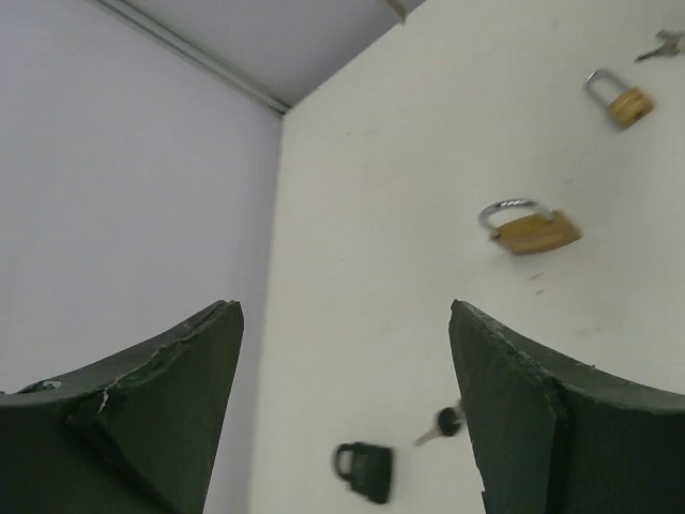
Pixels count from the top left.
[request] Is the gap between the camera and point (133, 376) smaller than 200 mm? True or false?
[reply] True
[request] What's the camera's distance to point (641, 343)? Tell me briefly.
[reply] The camera depth at point (641, 343) is 327 mm.
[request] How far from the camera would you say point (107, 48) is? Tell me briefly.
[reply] Along the camera's viewing axis, point (107, 48) is 700 mm out.
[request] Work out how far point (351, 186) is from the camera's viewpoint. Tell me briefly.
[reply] Looking through the camera, point (351, 186) is about 658 mm away.
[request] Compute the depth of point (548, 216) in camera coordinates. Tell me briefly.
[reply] Point (548, 216) is at a depth of 351 mm.
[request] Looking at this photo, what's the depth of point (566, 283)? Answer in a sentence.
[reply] The estimated depth of point (566, 283) from the camera is 381 mm.
